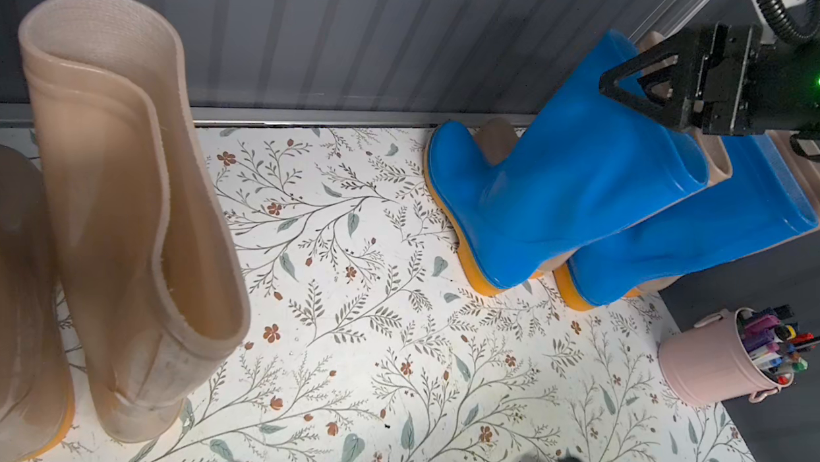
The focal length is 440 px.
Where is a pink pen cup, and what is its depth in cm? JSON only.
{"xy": [704, 360], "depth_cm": 57.4}
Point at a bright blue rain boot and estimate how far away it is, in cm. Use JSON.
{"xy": [752, 211], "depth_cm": 42.6}
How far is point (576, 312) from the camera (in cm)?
61.0
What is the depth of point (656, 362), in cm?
62.9
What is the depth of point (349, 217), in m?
0.524
